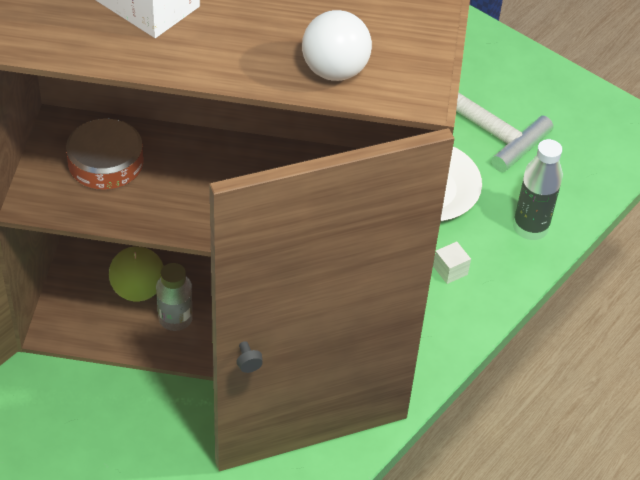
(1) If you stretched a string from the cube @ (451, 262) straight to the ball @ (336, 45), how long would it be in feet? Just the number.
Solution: 1.9
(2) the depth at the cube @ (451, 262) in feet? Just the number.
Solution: 6.0
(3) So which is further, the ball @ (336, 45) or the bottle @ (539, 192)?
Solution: bottle
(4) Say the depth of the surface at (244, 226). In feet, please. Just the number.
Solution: 4.4
